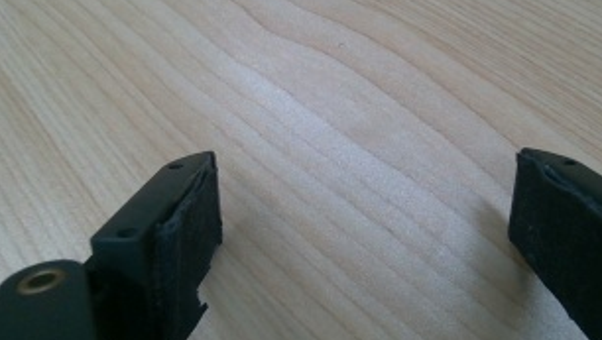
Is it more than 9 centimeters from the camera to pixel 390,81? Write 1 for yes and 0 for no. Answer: 1
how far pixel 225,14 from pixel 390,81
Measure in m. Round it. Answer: approx. 0.06 meters
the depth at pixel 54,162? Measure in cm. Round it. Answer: approx. 12 centimeters
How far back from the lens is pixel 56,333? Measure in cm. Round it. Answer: approx. 5 centimeters
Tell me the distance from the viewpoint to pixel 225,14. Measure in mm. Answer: approx. 142 millimeters
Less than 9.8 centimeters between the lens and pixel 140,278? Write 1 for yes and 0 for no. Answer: 1
